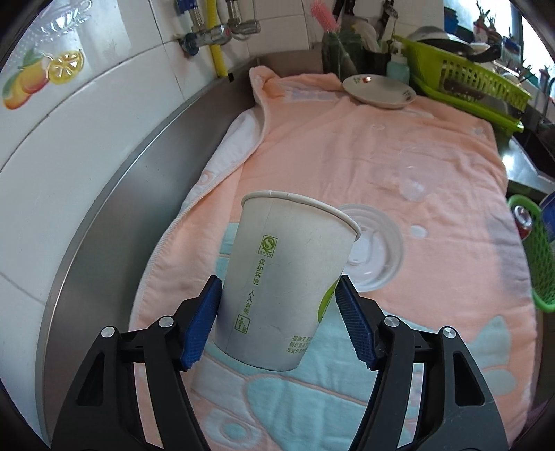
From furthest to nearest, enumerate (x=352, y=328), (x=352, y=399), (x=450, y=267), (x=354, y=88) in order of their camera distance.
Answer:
1. (x=354, y=88)
2. (x=450, y=267)
3. (x=352, y=399)
4. (x=352, y=328)

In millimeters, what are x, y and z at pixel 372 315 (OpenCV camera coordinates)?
(40, 39, 79)

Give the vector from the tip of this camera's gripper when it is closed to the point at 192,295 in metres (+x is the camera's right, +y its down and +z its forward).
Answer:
(-0.087, 0.037, 0.063)

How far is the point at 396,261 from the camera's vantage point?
0.635ft

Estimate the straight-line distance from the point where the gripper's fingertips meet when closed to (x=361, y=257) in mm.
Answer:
108

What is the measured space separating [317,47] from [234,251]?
0.58 metres

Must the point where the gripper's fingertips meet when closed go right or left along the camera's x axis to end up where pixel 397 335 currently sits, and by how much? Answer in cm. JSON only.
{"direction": "right", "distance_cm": 4.4}

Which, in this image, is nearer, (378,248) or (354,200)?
(378,248)

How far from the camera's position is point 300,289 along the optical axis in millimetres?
92

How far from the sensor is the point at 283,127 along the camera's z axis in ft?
1.22

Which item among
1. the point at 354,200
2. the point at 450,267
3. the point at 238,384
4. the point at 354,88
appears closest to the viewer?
the point at 238,384

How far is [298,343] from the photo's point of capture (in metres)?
0.09

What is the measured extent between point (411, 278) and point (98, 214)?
30.8 cm

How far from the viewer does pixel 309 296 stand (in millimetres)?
93

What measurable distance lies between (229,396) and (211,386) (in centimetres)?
2.0

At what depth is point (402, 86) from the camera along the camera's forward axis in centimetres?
39.6

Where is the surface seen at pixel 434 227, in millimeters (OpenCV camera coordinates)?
(185, 4, 207)

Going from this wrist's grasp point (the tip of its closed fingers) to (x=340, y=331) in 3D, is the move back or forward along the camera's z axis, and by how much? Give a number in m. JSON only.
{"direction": "forward", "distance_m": 0.038}

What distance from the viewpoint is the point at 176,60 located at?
22.2 centimetres

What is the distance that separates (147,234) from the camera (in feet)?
0.67

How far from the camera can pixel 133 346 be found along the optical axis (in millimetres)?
61

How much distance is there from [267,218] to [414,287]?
173mm

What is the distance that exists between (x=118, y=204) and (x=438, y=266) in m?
0.34

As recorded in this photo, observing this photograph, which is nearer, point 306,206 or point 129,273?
point 306,206

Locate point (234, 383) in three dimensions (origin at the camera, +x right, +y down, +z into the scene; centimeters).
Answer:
(-4.0, 14.4, 15.2)

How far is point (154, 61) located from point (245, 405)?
40.2 cm
